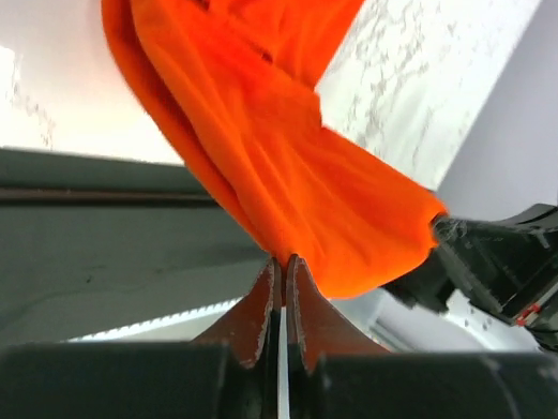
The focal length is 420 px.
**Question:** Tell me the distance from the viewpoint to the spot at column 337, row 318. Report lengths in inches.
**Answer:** approx. 3.6 in

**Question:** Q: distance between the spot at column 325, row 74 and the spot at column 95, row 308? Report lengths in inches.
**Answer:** approx. 10.9 in

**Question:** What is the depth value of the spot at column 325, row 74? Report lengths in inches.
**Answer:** approx. 15.1 in

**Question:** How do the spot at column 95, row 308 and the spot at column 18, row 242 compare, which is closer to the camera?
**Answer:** the spot at column 18, row 242

